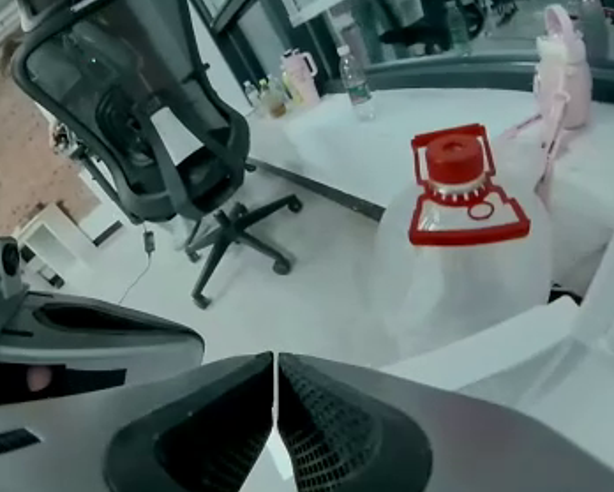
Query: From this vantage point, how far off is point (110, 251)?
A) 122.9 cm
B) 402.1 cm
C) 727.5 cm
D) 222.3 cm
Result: D)
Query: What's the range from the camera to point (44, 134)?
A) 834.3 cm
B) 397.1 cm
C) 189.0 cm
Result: C)
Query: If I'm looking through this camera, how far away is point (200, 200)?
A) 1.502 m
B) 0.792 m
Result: B)
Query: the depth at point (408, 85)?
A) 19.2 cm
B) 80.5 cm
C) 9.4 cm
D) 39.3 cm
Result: B)
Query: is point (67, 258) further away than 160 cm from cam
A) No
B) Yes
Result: B)
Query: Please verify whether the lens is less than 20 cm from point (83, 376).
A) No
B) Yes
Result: B)
